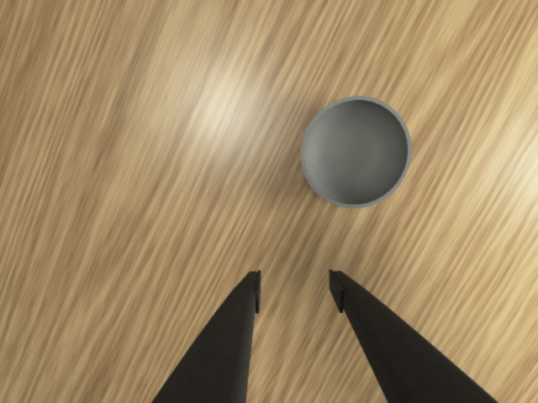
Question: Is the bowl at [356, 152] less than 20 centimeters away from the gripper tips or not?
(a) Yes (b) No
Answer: a

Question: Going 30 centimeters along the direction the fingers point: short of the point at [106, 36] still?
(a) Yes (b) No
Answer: b

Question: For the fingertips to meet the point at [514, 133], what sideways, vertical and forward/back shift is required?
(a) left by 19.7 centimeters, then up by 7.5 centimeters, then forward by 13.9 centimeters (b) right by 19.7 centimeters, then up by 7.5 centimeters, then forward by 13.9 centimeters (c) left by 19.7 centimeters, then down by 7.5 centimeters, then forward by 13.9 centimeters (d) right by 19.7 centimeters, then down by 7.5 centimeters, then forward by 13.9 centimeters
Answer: b

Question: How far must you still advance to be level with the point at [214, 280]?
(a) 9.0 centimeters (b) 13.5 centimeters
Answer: b

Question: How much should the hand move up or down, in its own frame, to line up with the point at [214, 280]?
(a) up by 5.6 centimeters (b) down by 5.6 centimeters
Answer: b

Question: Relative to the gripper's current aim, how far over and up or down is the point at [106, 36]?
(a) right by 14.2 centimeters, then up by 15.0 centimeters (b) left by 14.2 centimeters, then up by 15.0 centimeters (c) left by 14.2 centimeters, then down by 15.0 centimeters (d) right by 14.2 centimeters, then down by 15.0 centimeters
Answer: b

